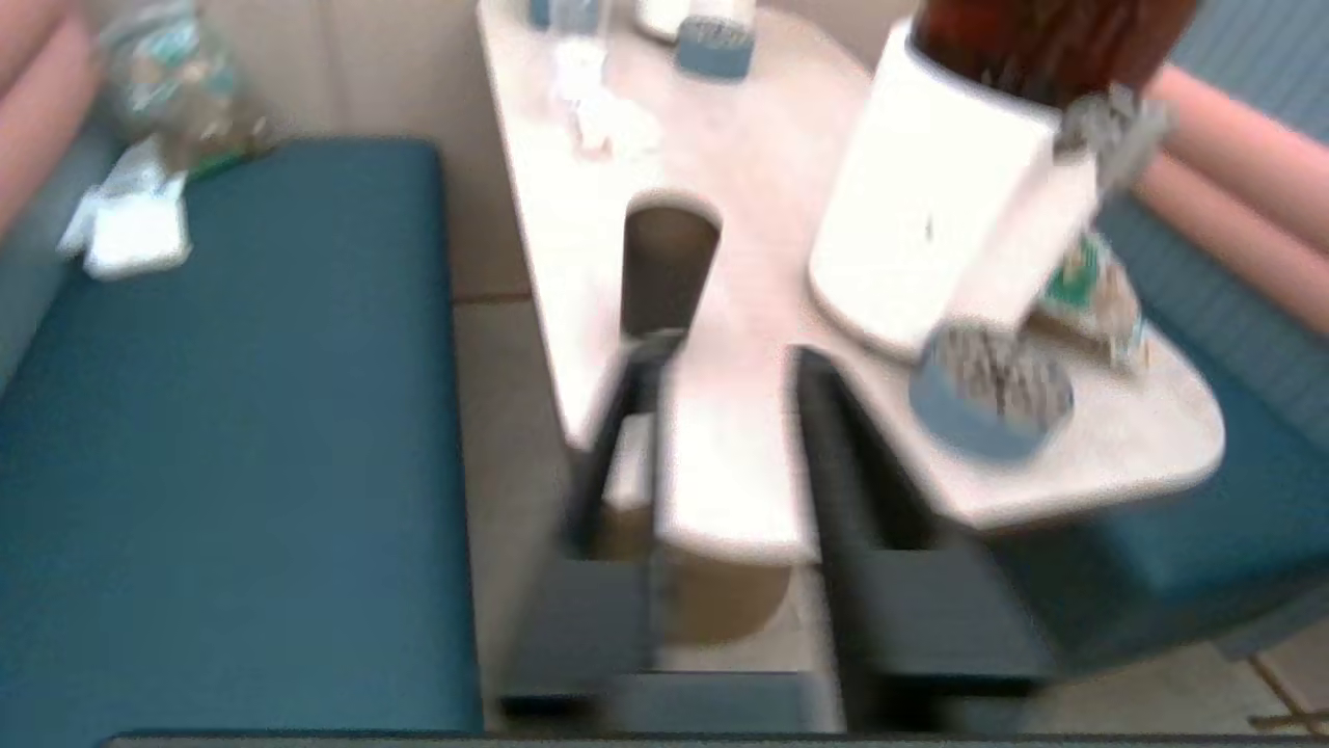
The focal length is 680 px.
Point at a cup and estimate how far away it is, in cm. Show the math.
Position in the image: (670, 264)
Edge pixels: (623, 264), (710, 268)
Size in the image = sqrt((710 - 623)**2 + (268 - 264)**2) = 87 px
Physical size ~ 6.6 cm
Depth = focal length * physical size / size in the image = 680 * 6.6 / 87 = 51.6 cm
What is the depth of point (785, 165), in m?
0.86
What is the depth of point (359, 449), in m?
0.80
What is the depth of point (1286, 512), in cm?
98.8
